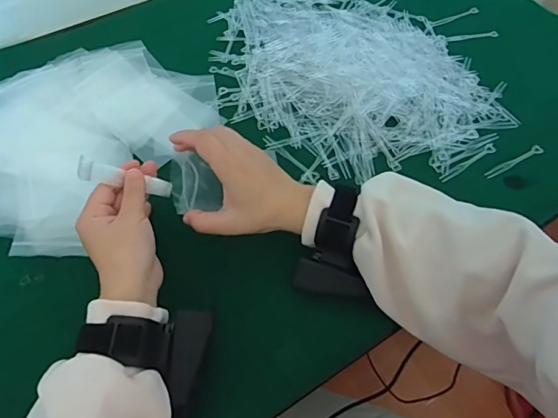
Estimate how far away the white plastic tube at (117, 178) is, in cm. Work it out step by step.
Opposite edges: (77, 166), (171, 193)
True span: about 9.3 cm
Span in the image = sqrt((171 - 77)^2 + (193 - 166)^2) = 98 px
Focal length: about 430 px
Distance = focal length * true span / span in the image = 430 * 9.3 / 98 = 40.8 cm
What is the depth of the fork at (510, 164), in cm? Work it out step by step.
Opposite edges: (485, 176), (542, 147)
True span: about 7.5 cm
Span in the image = sqrt((542 - 485)^2 + (176 - 147)^2) = 64 px
Distance = focal length * true span / span in the image = 430 * 7.5 / 64 = 50.4 cm
